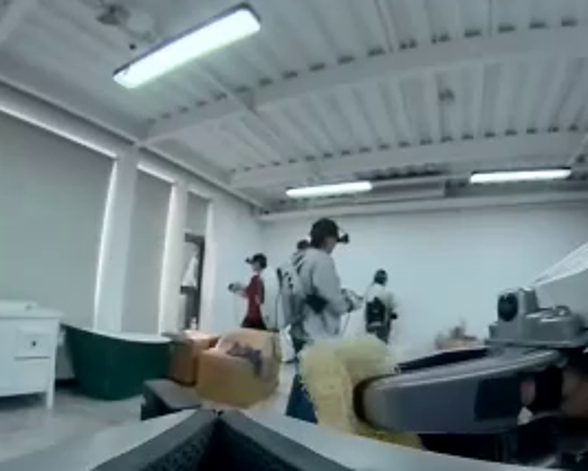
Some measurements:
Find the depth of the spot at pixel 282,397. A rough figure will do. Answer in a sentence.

The camera depth at the spot at pixel 282,397 is 11 feet.

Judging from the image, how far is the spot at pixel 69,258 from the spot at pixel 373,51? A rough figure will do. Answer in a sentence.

The actual distance between the spot at pixel 69,258 and the spot at pixel 373,51 is close to 11 feet.

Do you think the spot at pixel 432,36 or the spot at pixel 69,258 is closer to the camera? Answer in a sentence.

In this photo, of the spot at pixel 432,36 and the spot at pixel 69,258, the one closer to the camera is the spot at pixel 432,36.

